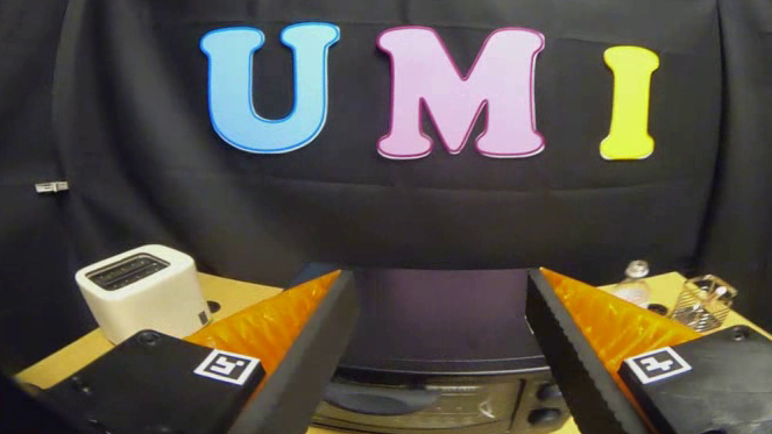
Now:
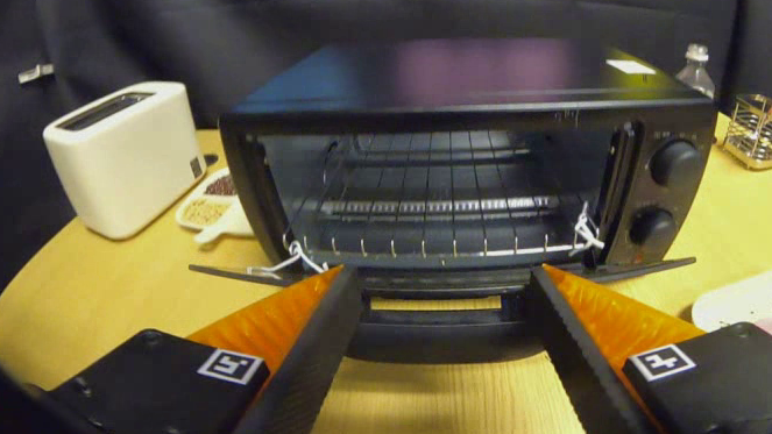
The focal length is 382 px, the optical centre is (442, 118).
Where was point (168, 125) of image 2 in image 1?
[181, 293]
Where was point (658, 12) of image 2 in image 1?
[632, 188]
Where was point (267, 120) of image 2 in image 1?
hidden
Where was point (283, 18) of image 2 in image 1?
[279, 195]
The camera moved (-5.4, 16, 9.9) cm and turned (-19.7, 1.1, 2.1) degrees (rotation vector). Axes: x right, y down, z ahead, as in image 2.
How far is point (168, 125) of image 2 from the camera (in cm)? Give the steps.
In image 1: (181, 293)
Lens distortion: too large to triangulate
Depth ≈ 41.0 cm
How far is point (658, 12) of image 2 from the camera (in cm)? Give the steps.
In image 1: (632, 188)
Lens distortion: too large to triangulate
Depth ≈ 74.7 cm
